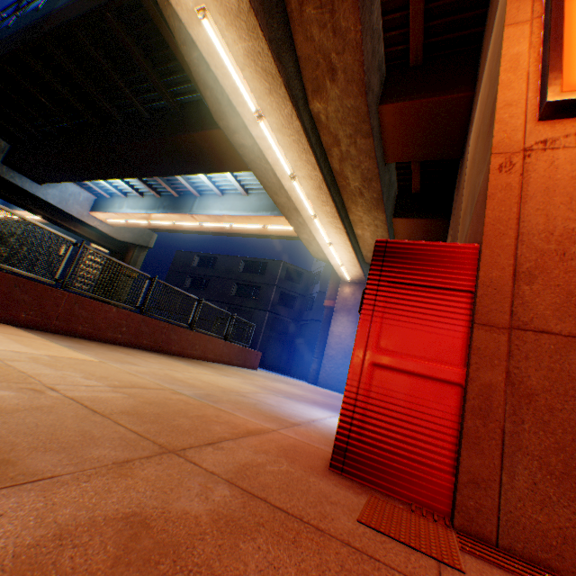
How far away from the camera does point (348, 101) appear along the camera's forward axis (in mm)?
6754

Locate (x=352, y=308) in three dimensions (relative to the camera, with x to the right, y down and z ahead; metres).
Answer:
(3.61, 1.14, 16.17)

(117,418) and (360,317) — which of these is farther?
(360,317)

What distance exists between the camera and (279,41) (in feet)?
18.8

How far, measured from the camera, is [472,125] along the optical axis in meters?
5.59

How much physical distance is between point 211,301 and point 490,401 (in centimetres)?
3451

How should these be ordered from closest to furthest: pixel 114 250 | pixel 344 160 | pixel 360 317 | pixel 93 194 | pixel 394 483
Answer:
pixel 394 483 < pixel 360 317 < pixel 344 160 < pixel 93 194 < pixel 114 250

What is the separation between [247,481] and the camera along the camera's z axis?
5.38 ft

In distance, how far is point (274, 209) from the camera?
15.0 meters

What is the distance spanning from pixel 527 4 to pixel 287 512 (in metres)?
4.73

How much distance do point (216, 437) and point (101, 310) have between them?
6484 mm

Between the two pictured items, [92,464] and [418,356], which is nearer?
[92,464]

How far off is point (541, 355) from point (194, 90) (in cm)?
1284

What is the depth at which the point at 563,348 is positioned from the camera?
1.84 m

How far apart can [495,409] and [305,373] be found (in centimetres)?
2660

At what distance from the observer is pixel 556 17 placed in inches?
95.3

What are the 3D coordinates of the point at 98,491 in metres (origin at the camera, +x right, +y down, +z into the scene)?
(-0.77, 0.83, 1.17)

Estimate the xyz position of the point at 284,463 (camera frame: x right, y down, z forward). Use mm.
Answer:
(-23, 1287, 2117)

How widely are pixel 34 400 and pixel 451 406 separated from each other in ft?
9.63

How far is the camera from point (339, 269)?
51.0ft

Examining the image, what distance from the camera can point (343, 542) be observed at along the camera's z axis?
4.25 feet

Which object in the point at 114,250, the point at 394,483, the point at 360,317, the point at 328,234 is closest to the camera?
the point at 394,483

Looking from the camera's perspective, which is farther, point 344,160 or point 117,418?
point 344,160
